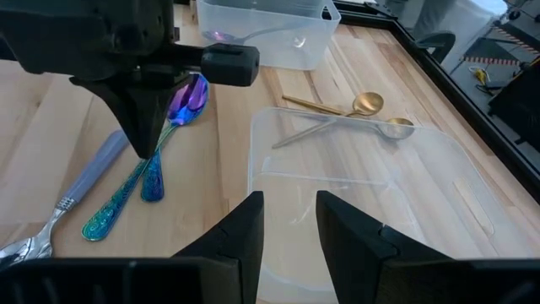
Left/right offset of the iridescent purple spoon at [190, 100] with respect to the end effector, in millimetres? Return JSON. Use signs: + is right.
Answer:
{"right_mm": -95}
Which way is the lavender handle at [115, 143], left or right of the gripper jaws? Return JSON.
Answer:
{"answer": "left"}
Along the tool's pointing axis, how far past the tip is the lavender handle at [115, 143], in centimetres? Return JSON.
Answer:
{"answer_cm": 15.6}
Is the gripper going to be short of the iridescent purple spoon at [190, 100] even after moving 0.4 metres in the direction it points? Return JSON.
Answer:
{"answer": false}
